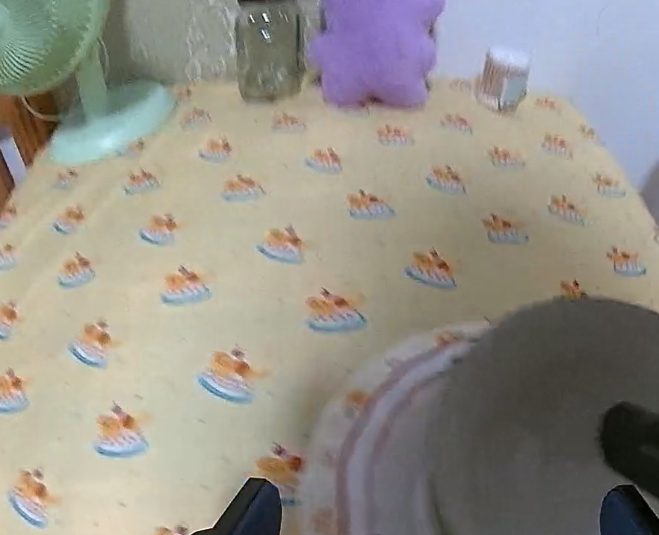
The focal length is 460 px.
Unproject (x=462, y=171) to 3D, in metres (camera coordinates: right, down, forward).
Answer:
(0.123, -0.095, 0.426)

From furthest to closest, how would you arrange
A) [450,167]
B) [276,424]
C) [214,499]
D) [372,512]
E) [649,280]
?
[450,167] → [649,280] → [276,424] → [214,499] → [372,512]

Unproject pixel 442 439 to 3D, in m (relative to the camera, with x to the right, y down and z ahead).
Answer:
(0.032, 0.050, 0.124)

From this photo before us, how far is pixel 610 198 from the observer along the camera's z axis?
411mm

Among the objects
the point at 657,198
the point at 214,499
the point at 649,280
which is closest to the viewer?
the point at 214,499

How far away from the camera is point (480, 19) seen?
0.528m

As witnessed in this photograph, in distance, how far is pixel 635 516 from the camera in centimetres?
6.7

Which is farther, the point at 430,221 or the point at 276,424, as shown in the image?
the point at 430,221

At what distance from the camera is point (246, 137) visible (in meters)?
0.474

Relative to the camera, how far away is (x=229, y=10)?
1.740 ft

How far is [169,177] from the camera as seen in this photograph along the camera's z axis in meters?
0.434

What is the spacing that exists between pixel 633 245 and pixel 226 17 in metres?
0.554

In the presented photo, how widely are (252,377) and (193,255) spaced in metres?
0.125

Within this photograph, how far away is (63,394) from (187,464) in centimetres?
11.6

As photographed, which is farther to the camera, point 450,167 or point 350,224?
point 450,167

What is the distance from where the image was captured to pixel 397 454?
0.201m

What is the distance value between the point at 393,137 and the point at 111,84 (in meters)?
0.434

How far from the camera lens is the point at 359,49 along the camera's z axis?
46.6 cm

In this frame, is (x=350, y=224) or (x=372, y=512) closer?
(x=372, y=512)

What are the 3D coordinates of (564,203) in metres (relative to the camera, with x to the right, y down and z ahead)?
(0.220, -0.070, 0.399)

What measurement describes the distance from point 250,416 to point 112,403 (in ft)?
0.327

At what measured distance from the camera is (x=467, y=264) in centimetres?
34.1

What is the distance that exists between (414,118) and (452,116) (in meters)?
0.047
